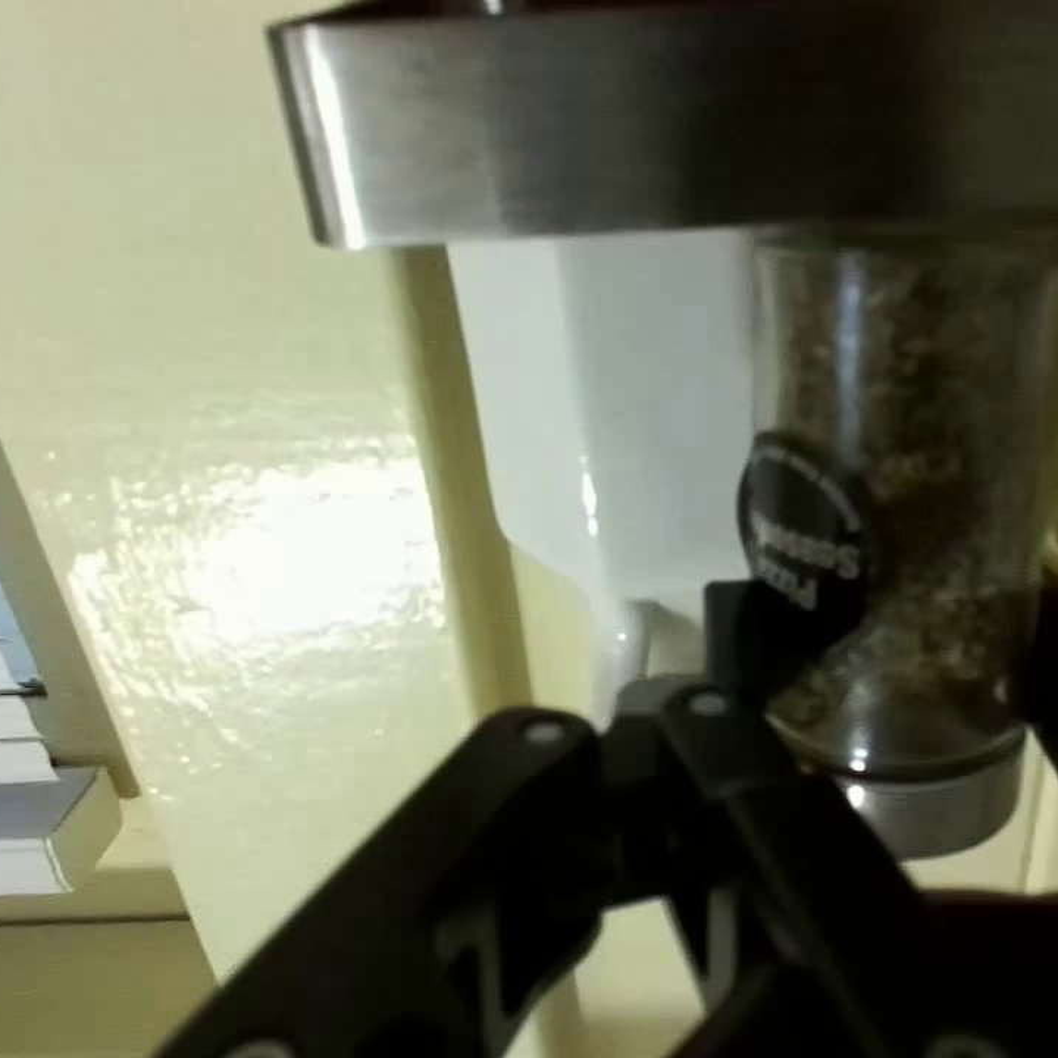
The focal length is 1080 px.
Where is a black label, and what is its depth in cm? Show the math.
Location: (797, 497)
Edge pixels: (805, 444), (805, 610)
Apparent size = 610 − 444 = 166 px
Real size ≈ 2.3 cm
Distance from the camera = focal length × real size ÷ apparent size = 1080 × 2.3 ÷ 166 = 15.0 cm
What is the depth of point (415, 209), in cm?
12.5
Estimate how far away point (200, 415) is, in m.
0.210
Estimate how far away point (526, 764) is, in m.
0.111
